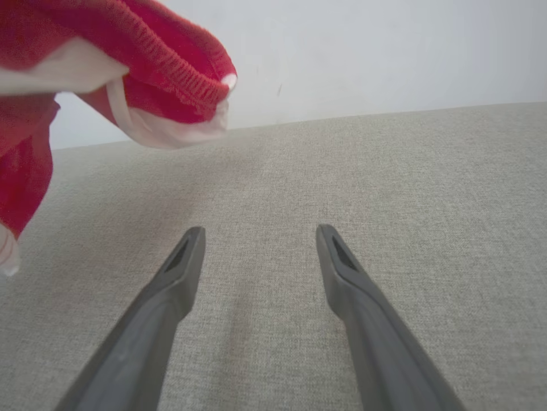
Taking point (342, 270) as the reference, point (534, 258) is farther away by 5.2 cm.
A string stretched from point (297, 192) to point (71, 279) would measure 15.8 cm.
The z-distance from the camera to point (392, 214) is 17.9 cm.
From the viewpoint, point (297, 192) is farther than point (71, 279) by approximately 4.6 cm.
The camera sees point (309, 17) at a depth of 42.7 cm.
The scene depth at point (175, 266) is 8.6 cm.
